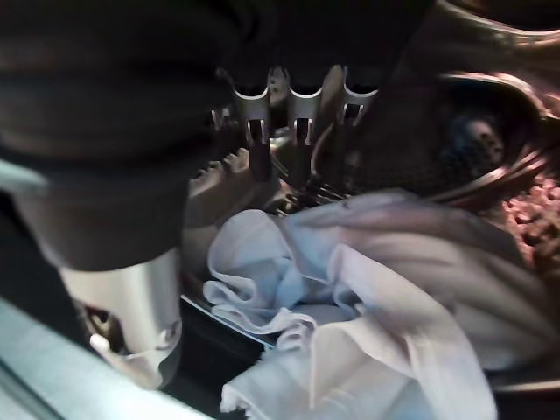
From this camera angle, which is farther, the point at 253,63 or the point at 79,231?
the point at 253,63

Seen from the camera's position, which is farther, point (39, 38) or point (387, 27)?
point (387, 27)

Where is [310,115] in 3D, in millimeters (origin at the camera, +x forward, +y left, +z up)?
(120, -19, 47)

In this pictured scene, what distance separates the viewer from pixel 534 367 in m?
0.108

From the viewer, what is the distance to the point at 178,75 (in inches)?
1.85

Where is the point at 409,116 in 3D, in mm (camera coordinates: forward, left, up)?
(190, -98, 73)

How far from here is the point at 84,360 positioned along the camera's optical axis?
0.150 meters

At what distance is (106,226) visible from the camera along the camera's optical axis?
0.183 feet

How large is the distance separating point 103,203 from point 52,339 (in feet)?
0.469

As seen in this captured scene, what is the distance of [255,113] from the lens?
0.115 m

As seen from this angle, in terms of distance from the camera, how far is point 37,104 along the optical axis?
40 millimetres

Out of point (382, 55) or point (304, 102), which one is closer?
point (382, 55)

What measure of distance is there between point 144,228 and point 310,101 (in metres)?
0.084

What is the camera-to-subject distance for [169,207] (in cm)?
6.1

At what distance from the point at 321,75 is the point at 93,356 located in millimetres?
173

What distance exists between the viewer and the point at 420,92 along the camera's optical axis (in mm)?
188

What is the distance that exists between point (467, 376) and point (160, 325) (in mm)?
98

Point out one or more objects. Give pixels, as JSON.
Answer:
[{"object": "pale white-blue garment", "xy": [367, 297]}, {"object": "drum", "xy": [489, 149]}]
